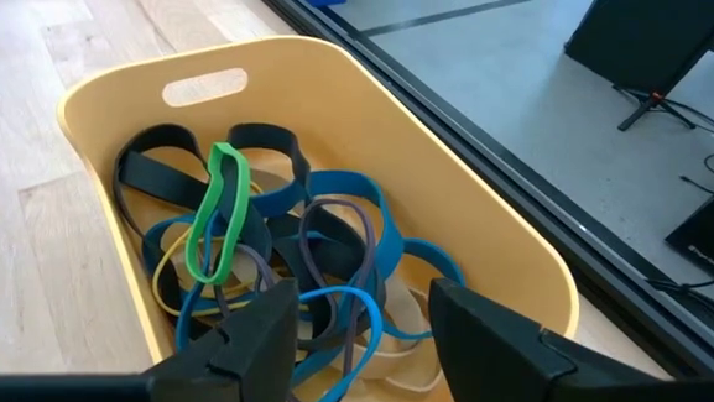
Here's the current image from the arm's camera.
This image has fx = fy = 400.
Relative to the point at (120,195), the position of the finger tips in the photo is lower.
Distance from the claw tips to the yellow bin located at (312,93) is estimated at 16 centimeters.
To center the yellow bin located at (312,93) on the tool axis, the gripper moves 2 centimeters left and 5 centimeters up.
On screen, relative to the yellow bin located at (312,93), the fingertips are lower.
